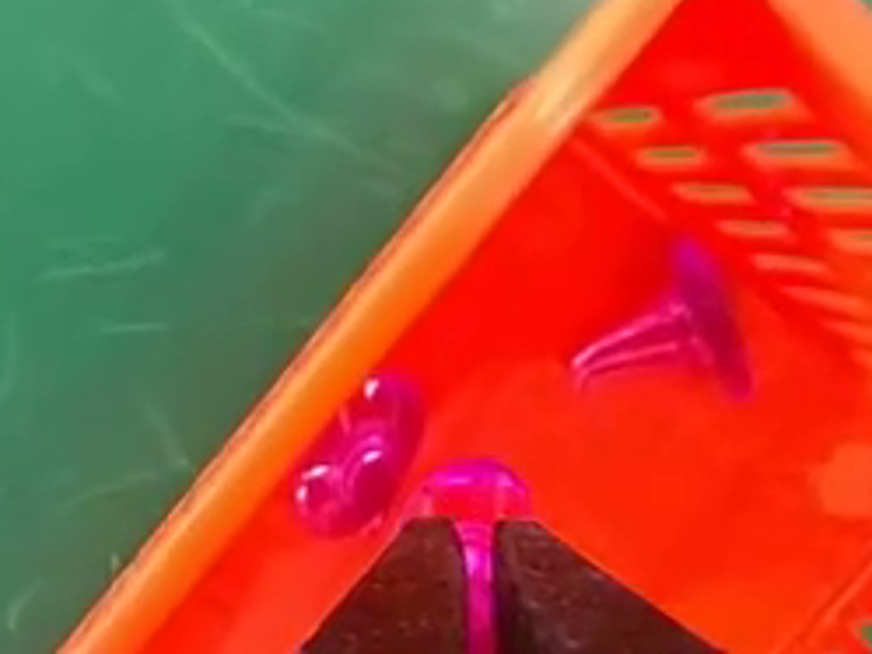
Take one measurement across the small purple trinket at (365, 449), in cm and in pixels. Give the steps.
Actual size ≈ 2.3 cm
Edges: (324, 533), (400, 379)
Size in the image = √((400 - 324)² + (533 - 379)²) = 172 px
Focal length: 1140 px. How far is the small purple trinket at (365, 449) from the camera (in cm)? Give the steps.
Depth = focal length · actual size / size in the image = 1140 · 2.3 / 172 = 15.2 cm
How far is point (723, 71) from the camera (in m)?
0.103
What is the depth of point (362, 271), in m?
0.149
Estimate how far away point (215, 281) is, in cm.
14.7
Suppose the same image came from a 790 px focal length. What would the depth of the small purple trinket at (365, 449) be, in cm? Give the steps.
Depth = focal length · actual size / size in the image = 790 · 2.3 / 172 = 10.6 cm
